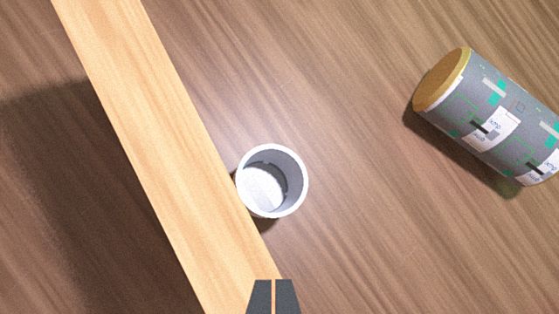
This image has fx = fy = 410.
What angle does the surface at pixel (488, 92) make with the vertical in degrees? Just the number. 77
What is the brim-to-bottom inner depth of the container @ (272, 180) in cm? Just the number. 4.0
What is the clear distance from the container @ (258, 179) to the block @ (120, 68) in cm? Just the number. 2.0
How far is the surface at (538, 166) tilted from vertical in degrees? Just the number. 38
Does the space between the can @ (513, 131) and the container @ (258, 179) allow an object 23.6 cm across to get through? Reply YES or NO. NO.
